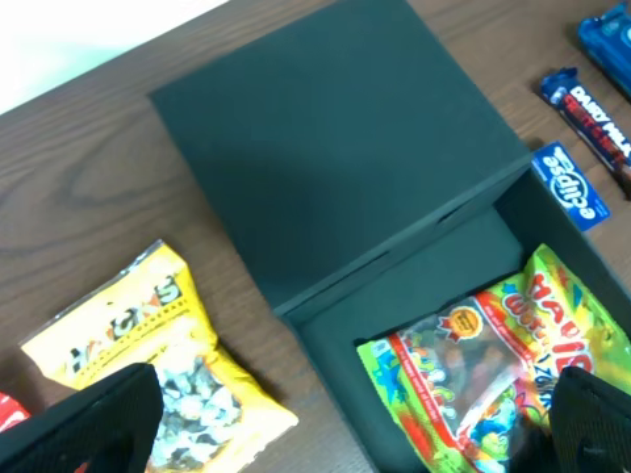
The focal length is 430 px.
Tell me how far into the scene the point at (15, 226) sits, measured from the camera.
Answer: Approximately 37 cm.
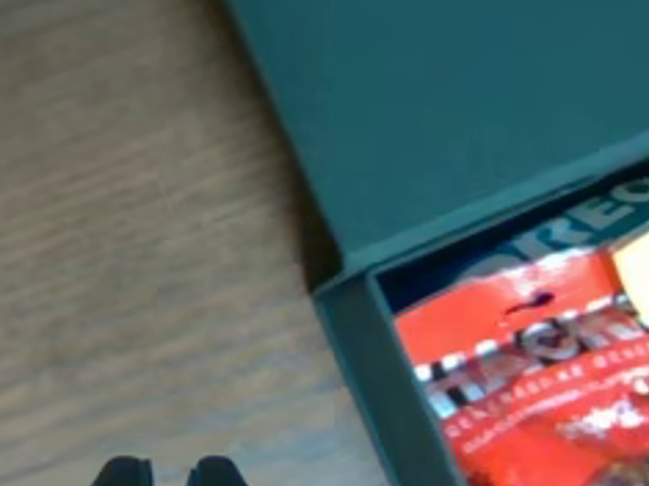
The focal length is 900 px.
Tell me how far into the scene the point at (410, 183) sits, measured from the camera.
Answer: Approximately 27 cm.
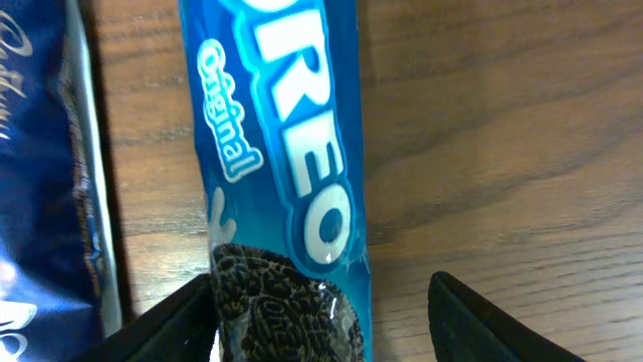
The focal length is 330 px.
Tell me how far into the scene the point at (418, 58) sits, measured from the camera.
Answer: Approximately 11 cm.
